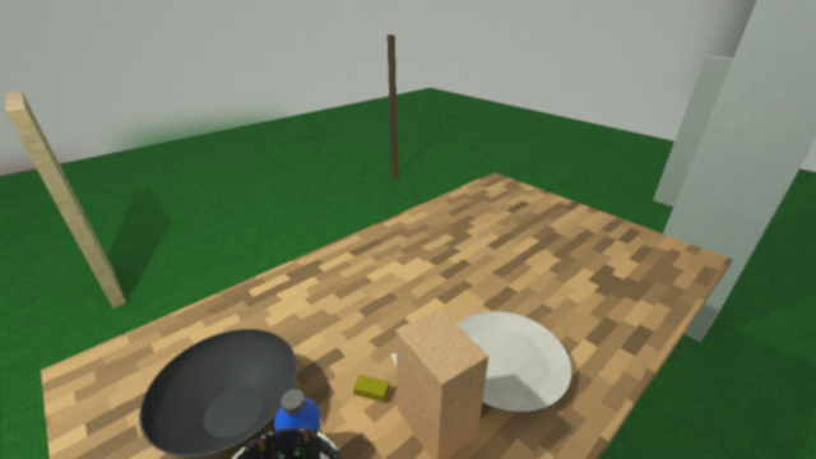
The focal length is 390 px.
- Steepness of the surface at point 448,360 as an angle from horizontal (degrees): 0
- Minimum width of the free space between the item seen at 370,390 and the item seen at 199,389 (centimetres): 10
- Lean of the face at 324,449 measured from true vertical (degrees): 2
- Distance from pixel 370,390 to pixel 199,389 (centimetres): 30
